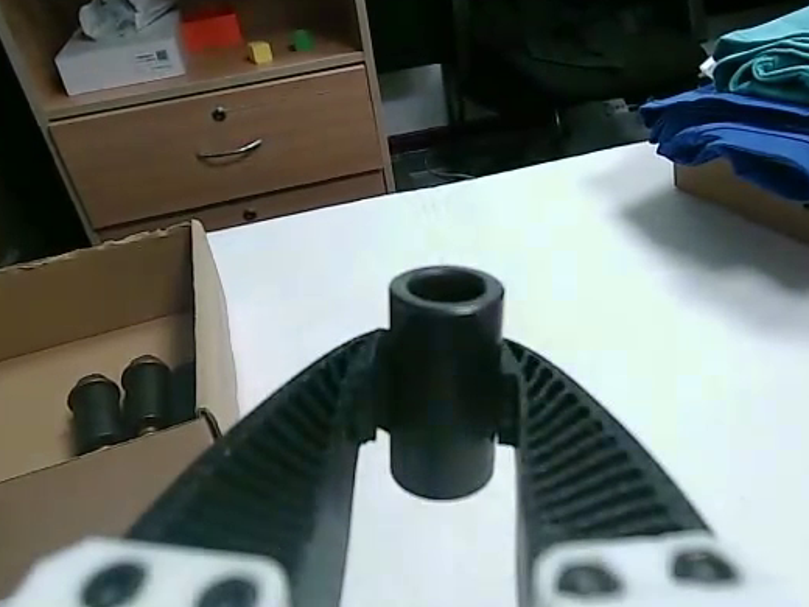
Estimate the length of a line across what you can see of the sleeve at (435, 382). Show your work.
True span ≈ 2.1 cm
Opposite edges: (385, 380), (503, 386)
Span in the image = √((503 - 385)² + (386 - 380)²) = 118 px
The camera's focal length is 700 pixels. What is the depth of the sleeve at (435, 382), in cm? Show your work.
Distance from the camera = focal length × true span / span in the image = 700 × 2.1 / 118 = 12.5 cm
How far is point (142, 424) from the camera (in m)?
0.279
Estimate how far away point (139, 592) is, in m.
0.071
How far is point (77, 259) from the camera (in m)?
0.339
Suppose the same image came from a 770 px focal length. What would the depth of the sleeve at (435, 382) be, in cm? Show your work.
Distance from the camera = focal length × true span / span in the image = 770 × 2.1 / 118 = 13.7 cm
